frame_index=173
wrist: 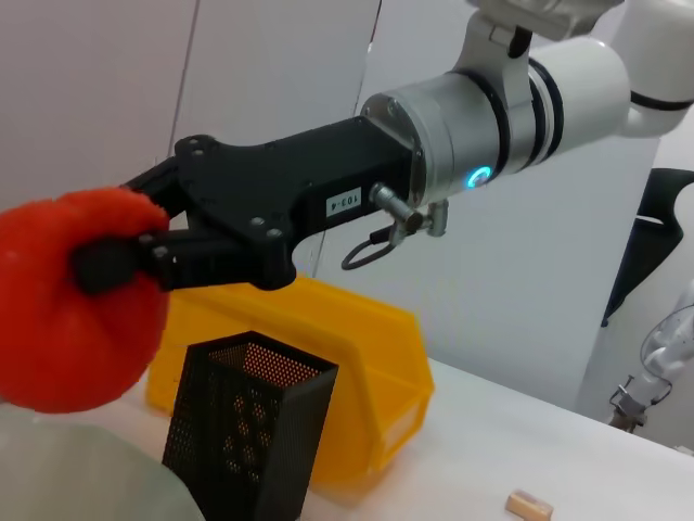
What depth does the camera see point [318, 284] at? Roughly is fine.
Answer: 0.62 m
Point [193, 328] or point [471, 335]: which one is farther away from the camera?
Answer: Point [471, 335]
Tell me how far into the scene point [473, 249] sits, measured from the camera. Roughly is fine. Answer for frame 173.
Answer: 0.93 m
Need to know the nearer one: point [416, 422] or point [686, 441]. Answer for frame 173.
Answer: Point [416, 422]
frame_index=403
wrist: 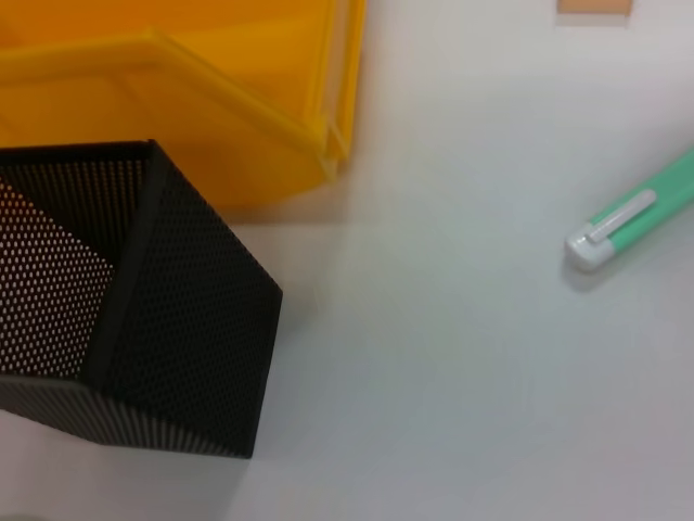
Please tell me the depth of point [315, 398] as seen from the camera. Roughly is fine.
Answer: 0.26 m
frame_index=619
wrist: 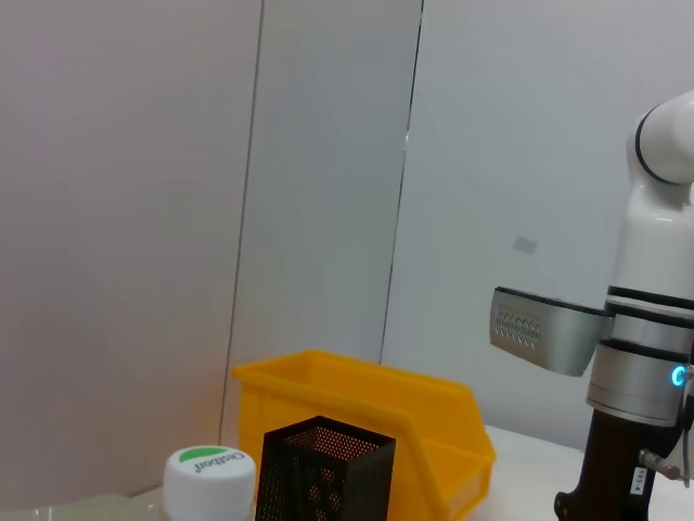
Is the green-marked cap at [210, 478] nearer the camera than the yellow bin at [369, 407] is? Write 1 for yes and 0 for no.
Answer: 1
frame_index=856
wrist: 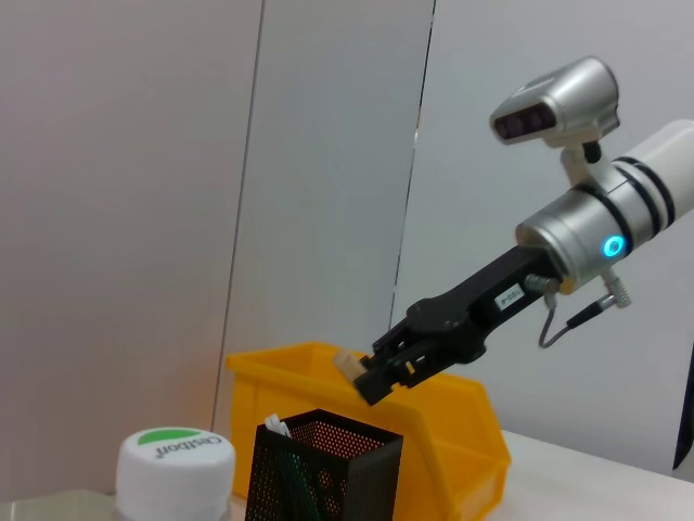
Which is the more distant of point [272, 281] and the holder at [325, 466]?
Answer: Point [272, 281]
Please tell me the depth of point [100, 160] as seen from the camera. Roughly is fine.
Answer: 0.48 m
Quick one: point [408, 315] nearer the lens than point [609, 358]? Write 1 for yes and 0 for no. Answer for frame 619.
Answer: 0
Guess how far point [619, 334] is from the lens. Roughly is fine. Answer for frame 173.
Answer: 2.54 m
